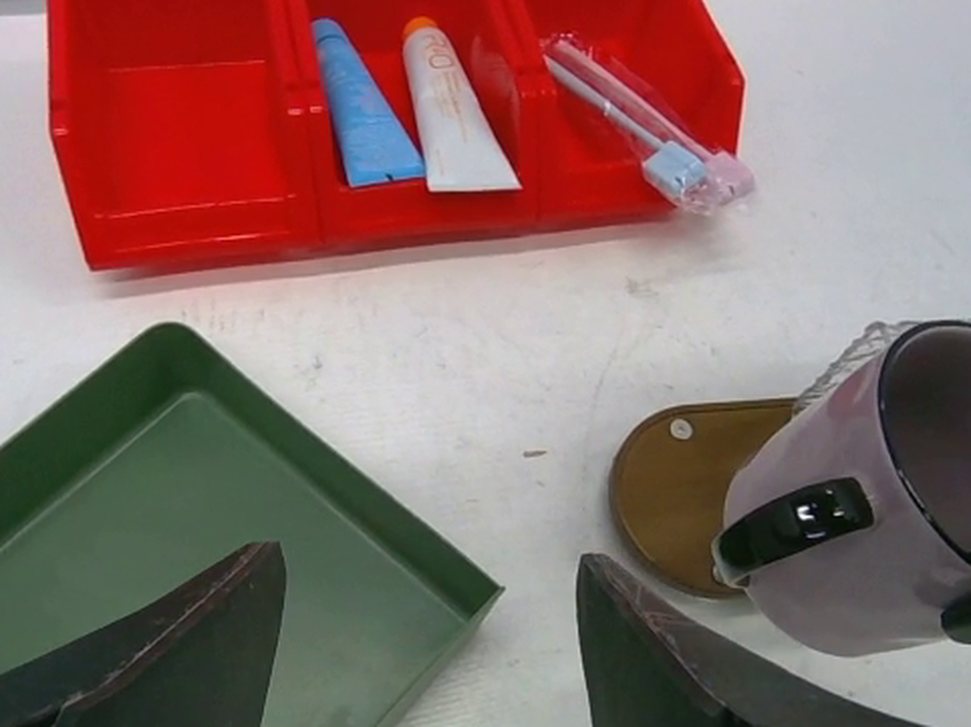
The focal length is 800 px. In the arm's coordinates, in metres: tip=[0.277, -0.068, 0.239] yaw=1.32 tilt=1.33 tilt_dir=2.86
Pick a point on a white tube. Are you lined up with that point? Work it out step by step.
White tube: pixel (464, 154)
Spot straight below the gripper: (389, 718)
Offset right in the image ≈ 0.027 m
Offset up in the image ≈ 0.291 m
Image right, in the arm's axes = (cos(yaw), sin(yaw)) = (cos(1.32), sin(1.32)) = (0.248, 0.969)
Image up, in the arm's axes = (-sin(yaw), cos(yaw)) = (-0.969, 0.248)
Move = offset right × image right + offset up × image up = 0.027 × (0.248, 0.969) + 0.291 × (-0.969, 0.248) = (-0.275, 0.098) m
New position = tip + move = (0.277, -0.068) + (-0.275, 0.098) = (0.002, 0.030) m
Length of the move = √((-0.275)² + 0.098²) = 0.292 m
Lined up (within 0.02 m)? 0.292 ≥ 0.02, so no
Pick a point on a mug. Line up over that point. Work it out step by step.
Mug: pixel (849, 548)
Spot straight below the gripper: (389, 718)
Offset right in the image ≈ 0.126 m
Offset up in the image ≈ 0.031 m
Image right, in the arm's axes = (cos(yaw), sin(yaw)) = (cos(1.32), sin(1.32)) = (0.248, 0.969)
Image up, in the arm's axes = (-sin(yaw), cos(yaw)) = (-0.969, 0.248)
Move = offset right × image right + offset up × image up = 0.126 × (0.248, 0.969) + 0.031 × (-0.969, 0.248) = (0.001, 0.130) m
New position = tip + move = (0.277, -0.068) + (0.001, 0.130) = (0.278, 0.062) m
Length of the move = √(0.001² + 0.130²) = 0.130 m
Lined up to begin with (within 0.02 m)? 0.130 ≥ 0.02, so no
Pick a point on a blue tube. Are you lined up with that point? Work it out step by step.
Blue tube: pixel (379, 154)
Spot straight below the gripper: (389, 718)
Offset right in the image ≈ -0.018 m
Offset up in the image ≈ 0.293 m
Image right, in the arm's axes = (cos(yaw), sin(yaw)) = (cos(1.32), sin(1.32)) = (0.248, 0.969)
Image up, in the arm's axes = (-sin(yaw), cos(yaw)) = (-0.969, 0.248)
Move = offset right × image right + offset up × image up = -0.018 × (0.248, 0.969) + 0.293 × (-0.969, 0.248) = (-0.288, 0.055) m
New position = tip + move = (0.277, -0.068) + (-0.288, 0.055) = (-0.011, -0.013) m
Length of the move = √((-0.288)² + 0.055²) = 0.293 m
Lined up (within 0.02 m)? 0.293 ≥ 0.02, so no
